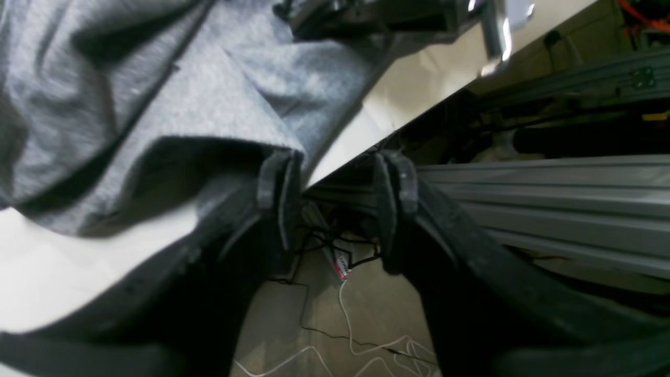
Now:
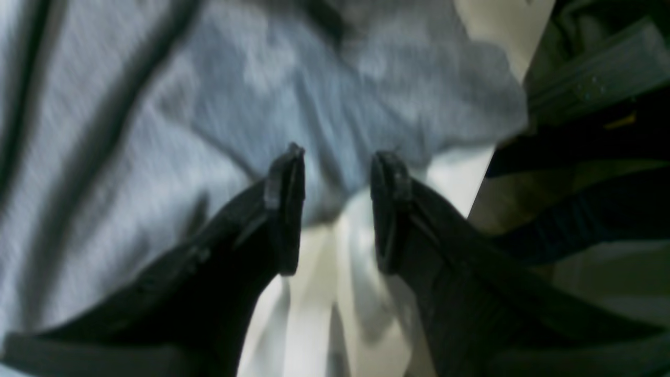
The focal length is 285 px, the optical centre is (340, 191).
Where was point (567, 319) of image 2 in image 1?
on the gripper
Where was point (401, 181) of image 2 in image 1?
on the gripper
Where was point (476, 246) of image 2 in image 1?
on the gripper
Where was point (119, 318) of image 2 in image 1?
on the gripper
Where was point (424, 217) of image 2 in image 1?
on the gripper
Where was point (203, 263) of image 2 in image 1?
on the gripper
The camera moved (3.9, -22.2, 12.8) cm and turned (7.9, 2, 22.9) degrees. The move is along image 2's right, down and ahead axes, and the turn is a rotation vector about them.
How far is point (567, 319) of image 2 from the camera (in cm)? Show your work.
In image 1: it moves with the camera, so can't triangulate
Depth by eye ≈ 4.7 cm
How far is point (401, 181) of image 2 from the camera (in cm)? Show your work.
In image 1: it moves with the camera, so can't triangulate
Depth by eye ≈ 8.3 cm
